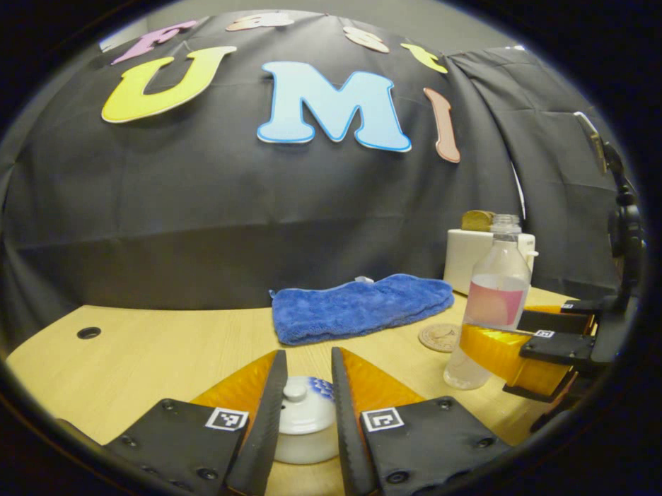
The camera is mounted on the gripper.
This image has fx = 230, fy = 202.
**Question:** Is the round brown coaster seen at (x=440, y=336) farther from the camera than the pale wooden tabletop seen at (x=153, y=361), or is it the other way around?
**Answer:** The round brown coaster.

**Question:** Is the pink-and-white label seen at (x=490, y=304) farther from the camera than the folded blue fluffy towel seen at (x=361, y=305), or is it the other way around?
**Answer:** The folded blue fluffy towel.

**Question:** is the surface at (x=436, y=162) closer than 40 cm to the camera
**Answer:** No.

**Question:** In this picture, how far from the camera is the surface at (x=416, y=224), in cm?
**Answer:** 56.9 cm.

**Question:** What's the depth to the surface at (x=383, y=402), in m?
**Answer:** 0.072 m.

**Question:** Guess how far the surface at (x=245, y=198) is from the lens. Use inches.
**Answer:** 16.4 in.

